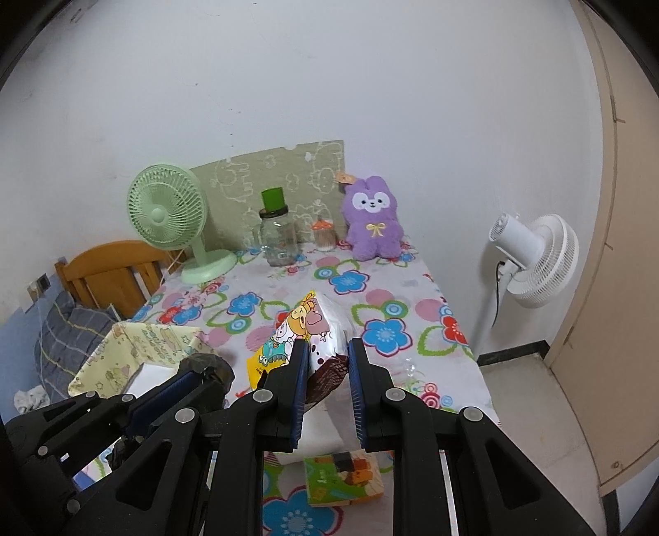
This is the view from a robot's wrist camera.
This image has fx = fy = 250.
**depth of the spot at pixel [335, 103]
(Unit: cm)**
53.5 centimetres

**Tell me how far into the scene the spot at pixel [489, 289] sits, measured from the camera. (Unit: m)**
0.808 metres

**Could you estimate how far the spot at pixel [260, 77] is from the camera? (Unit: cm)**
49.1 centimetres

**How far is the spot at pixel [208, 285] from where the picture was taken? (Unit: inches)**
23.2 inches

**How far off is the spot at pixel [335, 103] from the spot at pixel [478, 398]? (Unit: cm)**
69.0 centimetres

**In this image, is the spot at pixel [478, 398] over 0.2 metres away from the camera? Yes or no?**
yes

